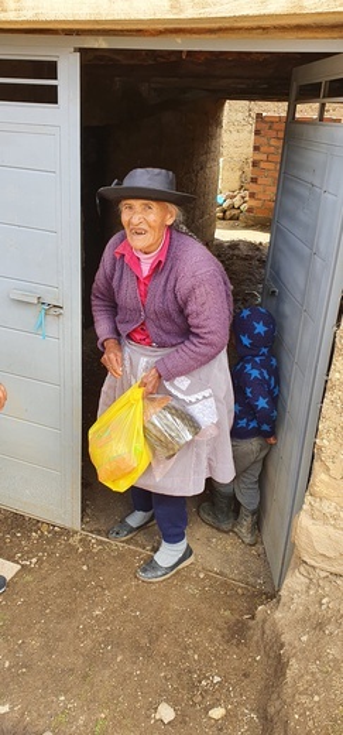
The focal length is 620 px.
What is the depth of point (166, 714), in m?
2.54
